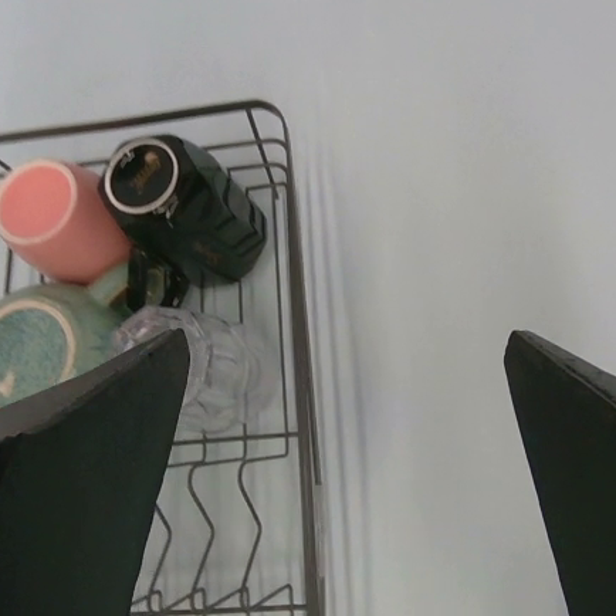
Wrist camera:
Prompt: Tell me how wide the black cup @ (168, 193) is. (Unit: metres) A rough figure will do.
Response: 0.07

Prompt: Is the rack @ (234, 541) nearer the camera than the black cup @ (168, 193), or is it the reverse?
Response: black cup

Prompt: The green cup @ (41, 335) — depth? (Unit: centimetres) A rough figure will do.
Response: 34

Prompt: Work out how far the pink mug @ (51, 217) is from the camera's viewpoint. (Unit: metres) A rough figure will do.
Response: 0.33

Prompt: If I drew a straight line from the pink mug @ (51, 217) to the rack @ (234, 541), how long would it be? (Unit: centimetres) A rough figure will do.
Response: 25

